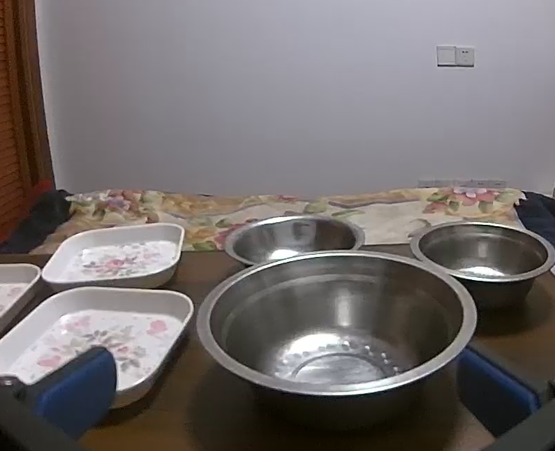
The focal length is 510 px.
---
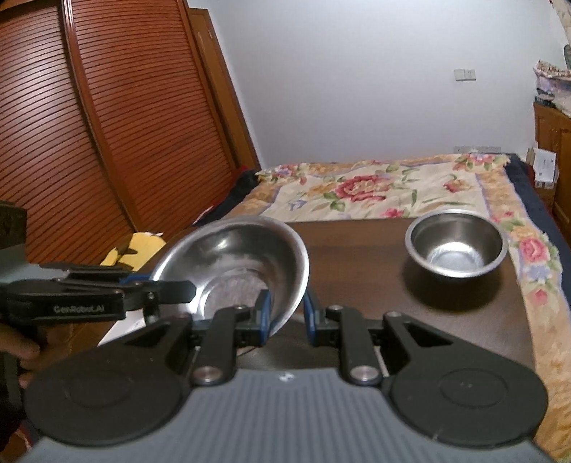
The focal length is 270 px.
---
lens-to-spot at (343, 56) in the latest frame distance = 165.0 centimetres.
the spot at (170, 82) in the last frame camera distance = 104.6 centimetres.
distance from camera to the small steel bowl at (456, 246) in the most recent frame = 29.4 centimetres.
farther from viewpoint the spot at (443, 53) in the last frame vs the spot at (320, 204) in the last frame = The spot at (443, 53) in the last frame.
